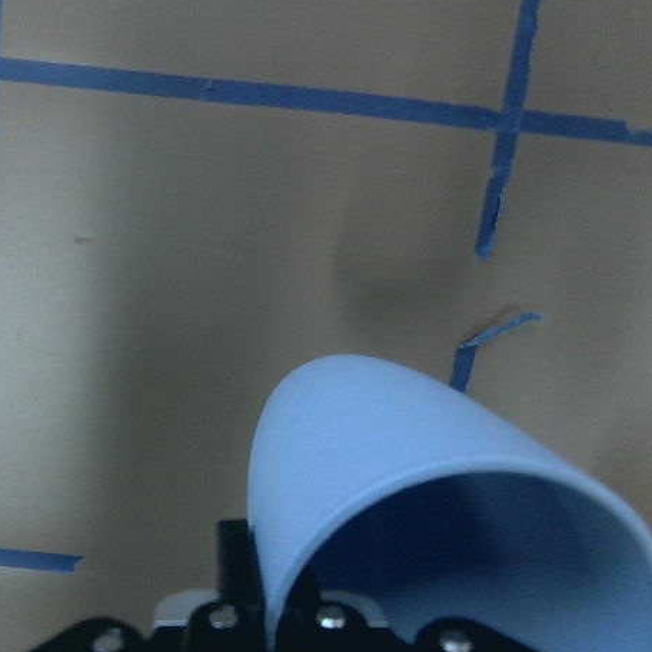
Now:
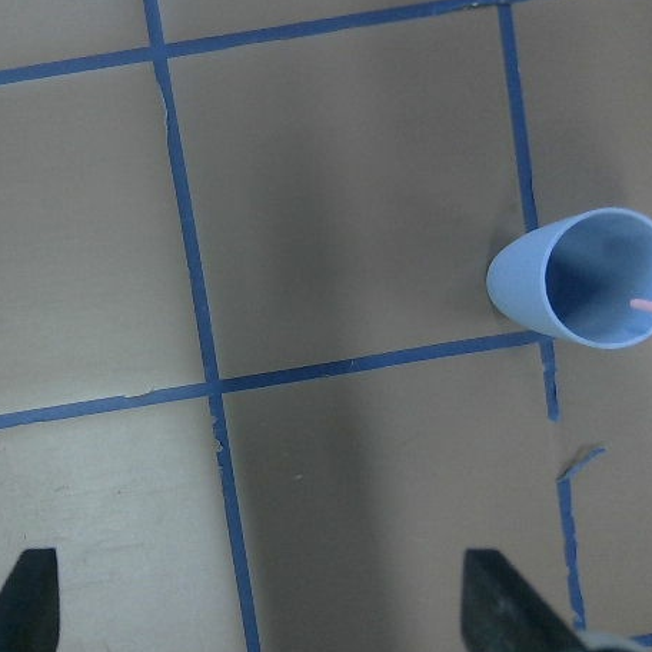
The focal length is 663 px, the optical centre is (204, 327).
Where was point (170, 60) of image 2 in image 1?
out of view
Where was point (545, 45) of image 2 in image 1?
out of view
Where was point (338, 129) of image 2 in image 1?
out of view
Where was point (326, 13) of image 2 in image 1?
out of view
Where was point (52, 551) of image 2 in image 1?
on the gripper
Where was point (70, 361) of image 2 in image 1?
out of view
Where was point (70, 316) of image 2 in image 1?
out of view
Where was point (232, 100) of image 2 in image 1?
out of view
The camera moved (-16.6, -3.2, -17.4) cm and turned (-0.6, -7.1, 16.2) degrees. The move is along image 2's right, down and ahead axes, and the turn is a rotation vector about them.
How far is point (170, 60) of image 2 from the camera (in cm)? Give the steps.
In image 1: out of view, so can't triangulate
Depth ≈ 46.5 cm
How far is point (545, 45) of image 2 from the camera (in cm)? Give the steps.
In image 1: out of view, so can't triangulate
Depth ≈ 46.5 cm
